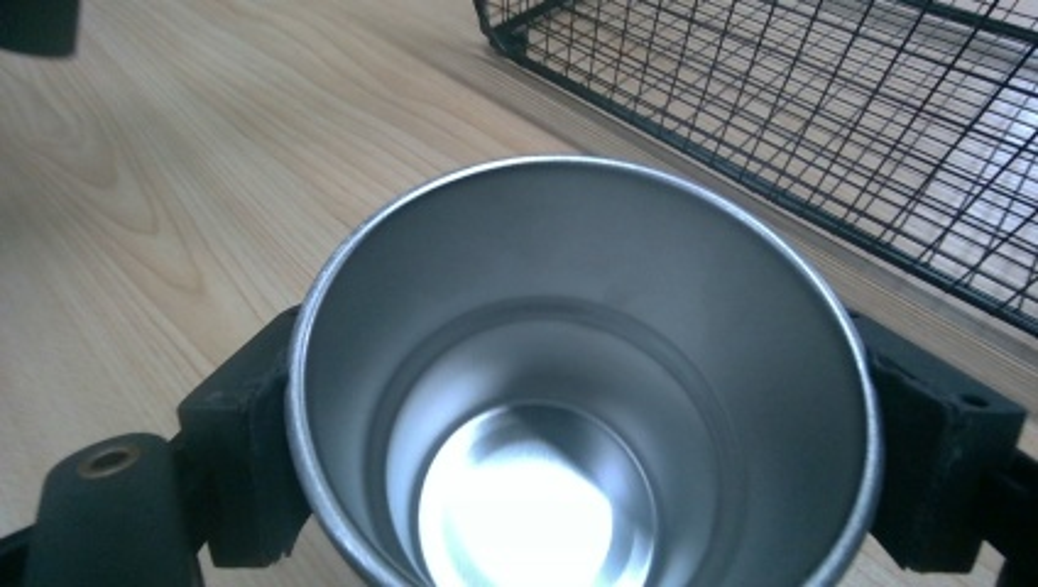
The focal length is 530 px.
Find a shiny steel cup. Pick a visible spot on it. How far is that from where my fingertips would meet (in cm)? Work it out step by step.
Where the fingertips would meet: pixel (560, 324), depth ~ 11.2 cm
Shiny steel cup: pixel (581, 397), depth ~ 12.0 cm
Ahead = object depth - fingertip depth = 12.0 - 11.2 = 0.8 cm
Right of the fingertips ~ 0.5 cm
Down from the fingertips ~ 1.7 cm
Straight-line distance = sqrt(ahead**2 + right**2 + down**2) = sqrt(0.8**2 + 0.5**2 + 1.7**2) = 1.9 cm
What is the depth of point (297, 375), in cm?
6.8
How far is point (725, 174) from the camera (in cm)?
21.7
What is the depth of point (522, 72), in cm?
26.7
